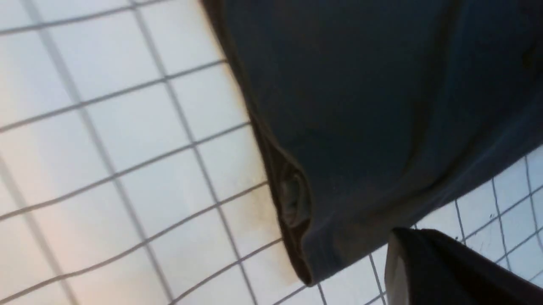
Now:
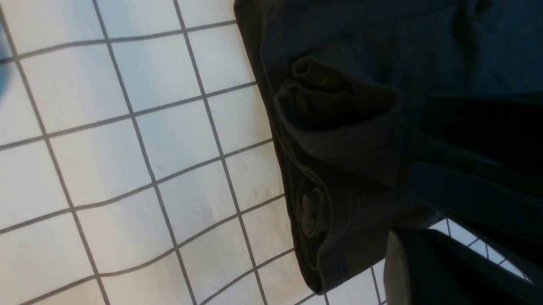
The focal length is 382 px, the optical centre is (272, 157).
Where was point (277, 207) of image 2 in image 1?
[260, 196]
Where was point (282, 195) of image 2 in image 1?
[265, 183]
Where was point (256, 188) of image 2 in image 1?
[235, 176]
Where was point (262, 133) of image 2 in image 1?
[237, 116]
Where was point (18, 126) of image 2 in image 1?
out of view
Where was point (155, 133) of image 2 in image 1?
[112, 121]
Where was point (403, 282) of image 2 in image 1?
on the gripper
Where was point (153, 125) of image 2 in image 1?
[109, 113]
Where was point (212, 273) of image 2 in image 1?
[191, 268]
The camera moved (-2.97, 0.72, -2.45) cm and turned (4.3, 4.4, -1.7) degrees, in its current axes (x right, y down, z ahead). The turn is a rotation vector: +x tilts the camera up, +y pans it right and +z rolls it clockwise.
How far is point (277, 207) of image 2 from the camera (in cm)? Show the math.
Match in image 1: (260, 196)
Lens distortion: small
Without the rotation = (260, 196) rotated by (-4.3, -4.4, 1.7) degrees = (229, 225)
Parallax in x = 229 − 277 = -48 px
Pixels from centre = 229 − 272 = -43 px
Depth = (focal length × move right − pixels from centre × move ahead) / parallax = (382 × (-2.97) − (-43) × (-2.45)) / (-48) = (-1134.54 − 105.35) / (-48) = -1239.89 / (-48) = 25.8 cm
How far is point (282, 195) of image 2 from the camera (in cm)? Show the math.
Match in image 1: (265, 183)
Lens distortion: small
Without the rotation = (265, 183) rotated by (-4.3, -4.4, 1.7) degrees = (234, 212)
Parallax in x = 234 − 282 = -48 px
Pixels from centre = 234 − 272 = -38 px
Depth = (focal length × move right − pixels from centre × move ahead) / parallax = (382 × (-2.97) − (-38) × (-2.45)) / (-48) = (-1134.54 − 93.1) / (-48) = -1227.64 / (-48) = 25.6 cm
